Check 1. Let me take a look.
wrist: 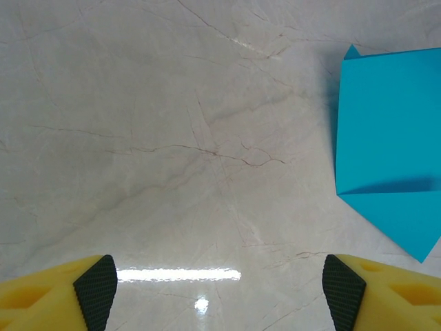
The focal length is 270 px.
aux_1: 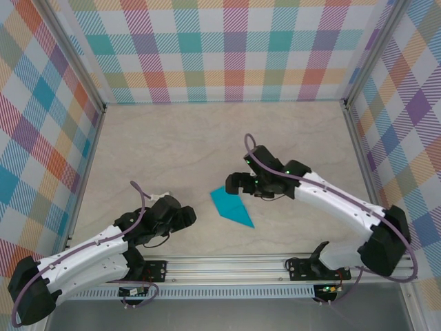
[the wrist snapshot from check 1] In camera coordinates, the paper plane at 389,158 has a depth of 20 cm.
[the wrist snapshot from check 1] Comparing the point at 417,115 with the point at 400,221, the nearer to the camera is the point at 417,115.
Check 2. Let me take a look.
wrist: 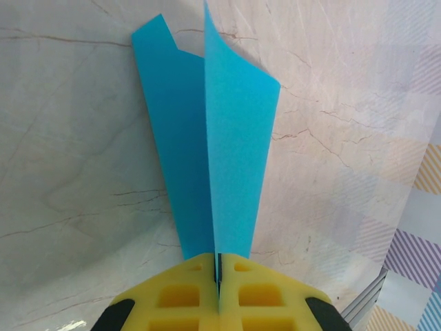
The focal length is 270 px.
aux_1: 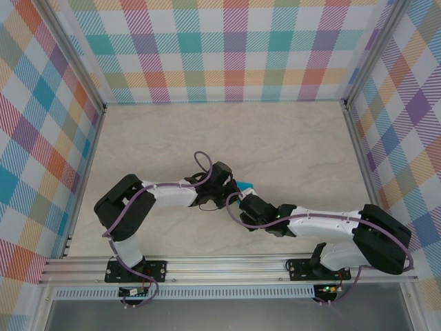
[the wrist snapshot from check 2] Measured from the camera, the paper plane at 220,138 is 12 cm away.
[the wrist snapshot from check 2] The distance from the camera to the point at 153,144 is 10 cm.
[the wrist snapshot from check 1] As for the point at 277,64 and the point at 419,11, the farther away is the point at 419,11.
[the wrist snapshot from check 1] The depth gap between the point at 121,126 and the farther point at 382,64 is 4 cm.
